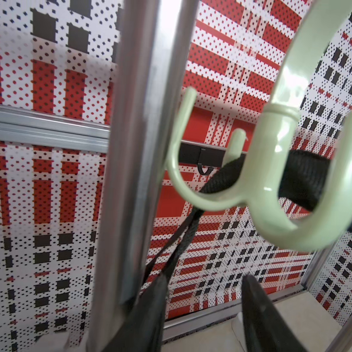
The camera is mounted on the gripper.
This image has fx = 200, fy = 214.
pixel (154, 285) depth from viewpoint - 9 centimetres
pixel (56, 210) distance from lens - 32 centimetres
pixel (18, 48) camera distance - 23 centimetres
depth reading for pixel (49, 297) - 40 centimetres
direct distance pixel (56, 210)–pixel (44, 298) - 18 centimetres
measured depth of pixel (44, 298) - 39 centimetres
